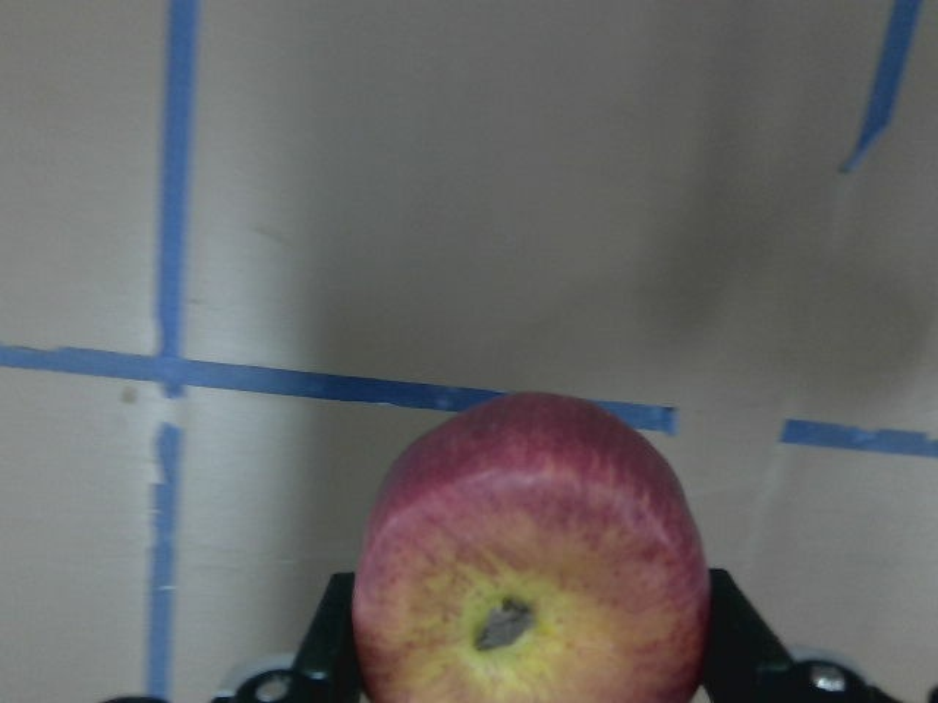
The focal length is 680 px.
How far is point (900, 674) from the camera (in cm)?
29.6
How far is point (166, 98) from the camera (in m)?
0.23
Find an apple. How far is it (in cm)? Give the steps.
Pixel: (532, 564)
Edges: (364, 547), (701, 547)
Apparent span = 701 - 364 = 337 px
Actual span: about 7.0 cm
Depth = focal length * actual span / apparent span = 680 * 7.0 / 337 = 14.1 cm
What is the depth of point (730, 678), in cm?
12.7
